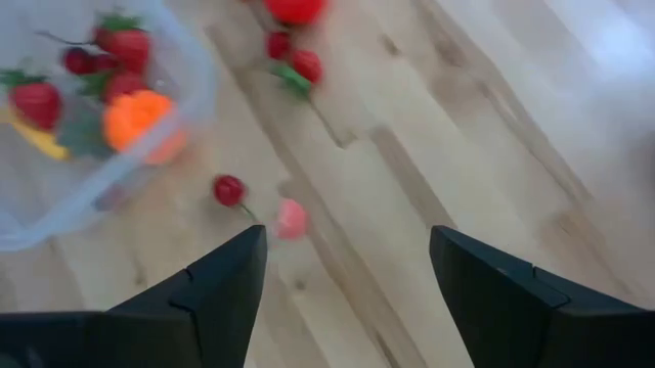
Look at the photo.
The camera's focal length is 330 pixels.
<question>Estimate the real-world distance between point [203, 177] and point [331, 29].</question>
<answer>It comes to 16.4 centimetres.</answer>
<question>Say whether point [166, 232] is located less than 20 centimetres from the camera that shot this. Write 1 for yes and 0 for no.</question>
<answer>0</answer>
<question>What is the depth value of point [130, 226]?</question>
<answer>Its depth is about 25.5 centimetres.</answer>
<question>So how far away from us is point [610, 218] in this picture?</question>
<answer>It's roughly 24.7 centimetres from the lens.</answer>
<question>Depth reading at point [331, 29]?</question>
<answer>Depth: 28.4 centimetres.</answer>
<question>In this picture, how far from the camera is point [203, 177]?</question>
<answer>About 26.1 centimetres.</answer>
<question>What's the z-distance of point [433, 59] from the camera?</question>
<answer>The depth is 27.6 centimetres.</answer>
